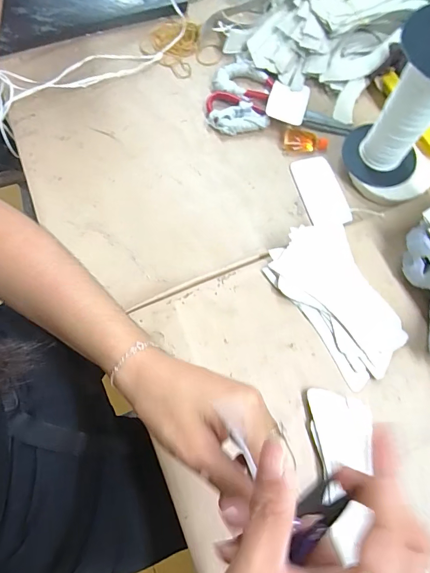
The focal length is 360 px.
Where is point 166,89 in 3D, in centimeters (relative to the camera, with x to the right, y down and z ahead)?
(-7.3, -29.6, 54.3)

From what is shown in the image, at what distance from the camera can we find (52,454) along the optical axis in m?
0.351

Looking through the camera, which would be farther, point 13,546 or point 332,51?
point 332,51

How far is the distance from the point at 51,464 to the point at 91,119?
1.469 ft

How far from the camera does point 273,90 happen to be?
1.719ft

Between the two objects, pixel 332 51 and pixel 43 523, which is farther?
pixel 332 51

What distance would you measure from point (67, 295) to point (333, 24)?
534mm

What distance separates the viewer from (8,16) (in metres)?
0.552

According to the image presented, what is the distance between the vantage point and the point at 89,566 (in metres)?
0.458

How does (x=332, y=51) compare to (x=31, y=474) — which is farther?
(x=332, y=51)

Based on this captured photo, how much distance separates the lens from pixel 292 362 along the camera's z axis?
0.383 meters

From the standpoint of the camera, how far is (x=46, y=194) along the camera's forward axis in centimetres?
48.6

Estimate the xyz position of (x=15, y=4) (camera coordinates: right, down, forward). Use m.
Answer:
(-0.306, -0.433, 0.553)

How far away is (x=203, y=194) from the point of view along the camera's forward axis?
48.2cm

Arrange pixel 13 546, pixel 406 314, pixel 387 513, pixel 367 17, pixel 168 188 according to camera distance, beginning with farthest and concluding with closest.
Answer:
pixel 367 17 → pixel 168 188 → pixel 406 314 → pixel 13 546 → pixel 387 513

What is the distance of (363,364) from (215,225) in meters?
0.241

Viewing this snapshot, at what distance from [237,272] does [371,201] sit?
8.29 inches

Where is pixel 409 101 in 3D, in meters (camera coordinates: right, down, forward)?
(0.202, -0.191, 0.374)

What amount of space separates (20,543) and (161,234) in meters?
0.347

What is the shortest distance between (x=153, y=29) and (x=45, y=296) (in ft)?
1.685

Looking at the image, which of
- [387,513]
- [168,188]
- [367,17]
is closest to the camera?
[387,513]

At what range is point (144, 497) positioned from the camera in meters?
0.479

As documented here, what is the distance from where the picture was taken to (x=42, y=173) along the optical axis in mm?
493
